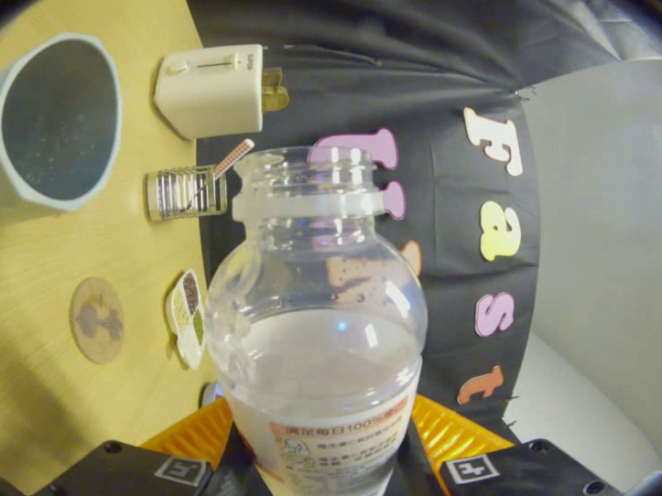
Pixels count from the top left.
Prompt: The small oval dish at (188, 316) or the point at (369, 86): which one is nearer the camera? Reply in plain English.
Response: In the comparison between the small oval dish at (188, 316) and the point at (369, 86), the closer to the camera is the small oval dish at (188, 316).

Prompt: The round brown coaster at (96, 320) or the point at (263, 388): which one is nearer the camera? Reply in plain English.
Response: In the comparison between the round brown coaster at (96, 320) and the point at (263, 388), the closer to the camera is the point at (263, 388).

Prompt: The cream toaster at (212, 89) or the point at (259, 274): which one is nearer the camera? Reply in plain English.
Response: In the comparison between the cream toaster at (212, 89) and the point at (259, 274), the closer to the camera is the point at (259, 274).

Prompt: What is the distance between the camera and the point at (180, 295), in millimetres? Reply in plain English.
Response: The z-distance from the camera to the point at (180, 295) is 381mm.

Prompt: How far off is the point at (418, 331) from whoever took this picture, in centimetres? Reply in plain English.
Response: The distance from the camera to the point at (418, 331) is 8.2cm.

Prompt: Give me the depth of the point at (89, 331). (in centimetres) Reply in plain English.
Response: The distance between the lens and the point at (89, 331) is 16.7cm.

